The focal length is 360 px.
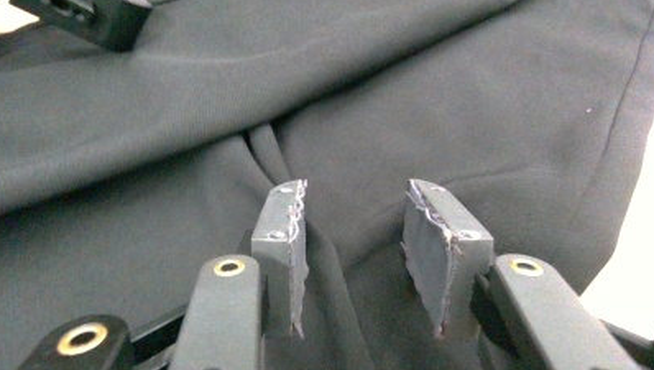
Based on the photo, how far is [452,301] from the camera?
75 millimetres

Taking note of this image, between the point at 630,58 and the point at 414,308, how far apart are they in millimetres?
156

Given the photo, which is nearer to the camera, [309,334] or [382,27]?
[309,334]

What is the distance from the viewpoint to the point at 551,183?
12.3cm

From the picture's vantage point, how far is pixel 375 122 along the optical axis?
6.36 inches

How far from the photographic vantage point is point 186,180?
6.15 inches

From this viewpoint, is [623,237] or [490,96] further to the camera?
[490,96]

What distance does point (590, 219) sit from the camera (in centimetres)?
11.3

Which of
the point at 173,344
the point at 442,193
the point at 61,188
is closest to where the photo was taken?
the point at 173,344

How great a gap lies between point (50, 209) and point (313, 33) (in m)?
0.14

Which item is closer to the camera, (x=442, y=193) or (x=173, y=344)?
(x=173, y=344)

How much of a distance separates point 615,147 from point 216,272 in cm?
14.5

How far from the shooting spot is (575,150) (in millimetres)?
134

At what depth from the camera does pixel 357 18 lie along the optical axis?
175mm

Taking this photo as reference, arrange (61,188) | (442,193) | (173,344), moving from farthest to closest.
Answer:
(61,188) → (442,193) → (173,344)

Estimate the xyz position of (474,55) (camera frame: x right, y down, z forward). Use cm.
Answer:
(7.2, -6.3, 17.4)

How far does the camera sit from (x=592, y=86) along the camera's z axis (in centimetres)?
15.9

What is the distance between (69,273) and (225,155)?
2.86 inches

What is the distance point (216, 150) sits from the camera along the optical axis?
16.0 centimetres

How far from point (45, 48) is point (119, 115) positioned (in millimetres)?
80

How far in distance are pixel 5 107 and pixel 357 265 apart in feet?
0.61

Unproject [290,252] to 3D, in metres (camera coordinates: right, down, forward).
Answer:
(-0.008, 0.014, 0.073)

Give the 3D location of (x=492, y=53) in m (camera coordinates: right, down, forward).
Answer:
(0.080, -0.064, 0.174)
